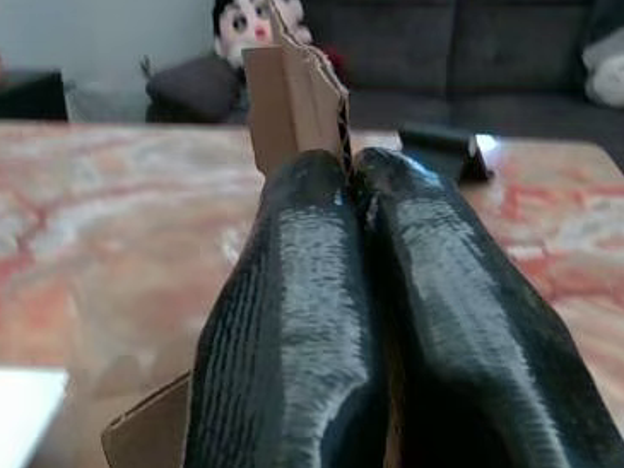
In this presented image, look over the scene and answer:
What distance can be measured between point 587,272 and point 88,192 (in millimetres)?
458

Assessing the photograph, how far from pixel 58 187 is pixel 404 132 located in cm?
35.0

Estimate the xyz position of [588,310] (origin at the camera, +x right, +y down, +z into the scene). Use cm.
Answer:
(18.1, 5.0, 46.3)

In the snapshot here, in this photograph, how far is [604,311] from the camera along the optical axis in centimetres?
46.0

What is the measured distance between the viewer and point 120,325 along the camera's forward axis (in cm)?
44.7

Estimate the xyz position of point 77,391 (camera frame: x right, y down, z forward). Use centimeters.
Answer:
(-13.1, 8.8, 38.1)

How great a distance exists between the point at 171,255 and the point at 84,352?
0.14 metres

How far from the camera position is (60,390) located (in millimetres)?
326

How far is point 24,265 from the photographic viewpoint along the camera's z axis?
1.745 ft

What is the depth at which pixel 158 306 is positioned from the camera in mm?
470

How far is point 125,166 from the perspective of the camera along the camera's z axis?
75.1 centimetres

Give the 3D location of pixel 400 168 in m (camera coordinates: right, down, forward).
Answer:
(0.011, -0.008, 0.086)

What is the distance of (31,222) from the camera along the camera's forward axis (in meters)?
0.61

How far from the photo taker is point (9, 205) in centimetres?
64.9

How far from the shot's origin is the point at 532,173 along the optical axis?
28.00 inches
